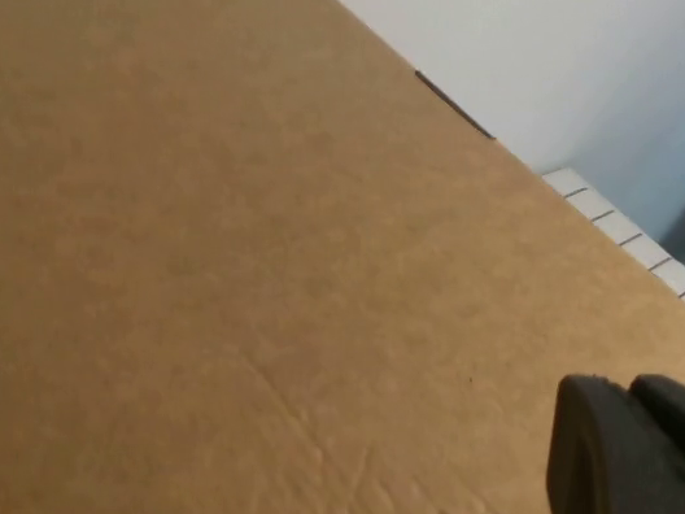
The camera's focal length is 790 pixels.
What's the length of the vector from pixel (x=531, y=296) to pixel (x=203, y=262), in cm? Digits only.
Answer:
10.5
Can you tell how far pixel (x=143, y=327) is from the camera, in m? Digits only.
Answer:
0.201
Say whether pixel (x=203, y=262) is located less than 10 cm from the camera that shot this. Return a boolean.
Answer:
False
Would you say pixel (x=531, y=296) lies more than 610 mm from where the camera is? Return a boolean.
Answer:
False
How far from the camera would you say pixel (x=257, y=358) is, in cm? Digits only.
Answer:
20.4
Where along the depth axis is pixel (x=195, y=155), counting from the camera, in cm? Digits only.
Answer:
26.1
